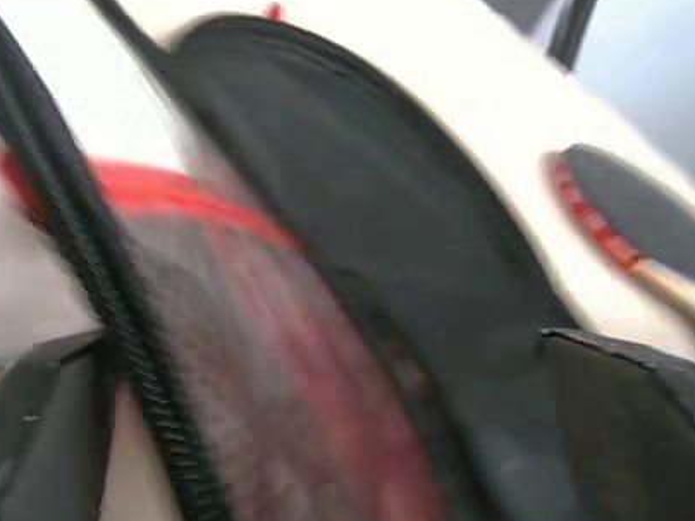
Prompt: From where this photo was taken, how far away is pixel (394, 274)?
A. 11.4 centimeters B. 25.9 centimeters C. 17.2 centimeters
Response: B.

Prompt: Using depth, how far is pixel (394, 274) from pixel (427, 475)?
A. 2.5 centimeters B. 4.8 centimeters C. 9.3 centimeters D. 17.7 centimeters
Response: C.

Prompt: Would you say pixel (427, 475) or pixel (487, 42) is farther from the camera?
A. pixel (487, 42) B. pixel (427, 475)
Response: A.

